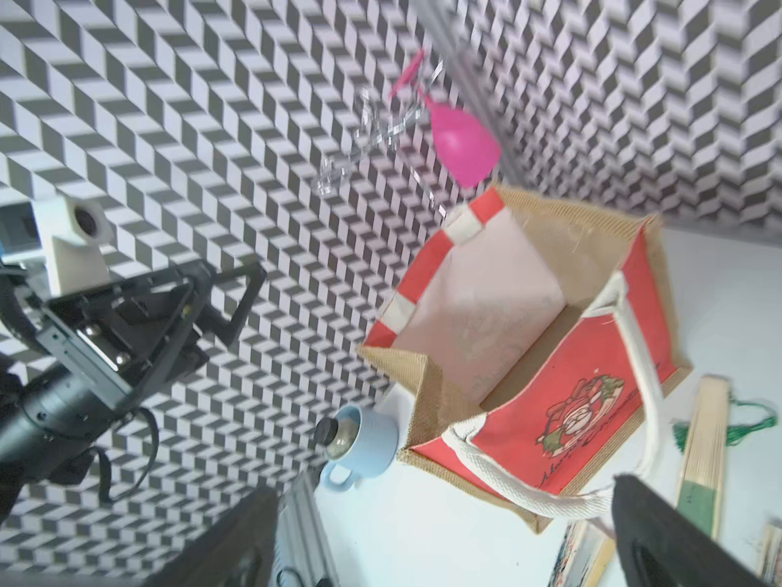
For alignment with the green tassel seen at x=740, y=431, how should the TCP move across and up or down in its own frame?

317 millimetres to the right; 157 millimetres down

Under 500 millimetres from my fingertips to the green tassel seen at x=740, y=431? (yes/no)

yes

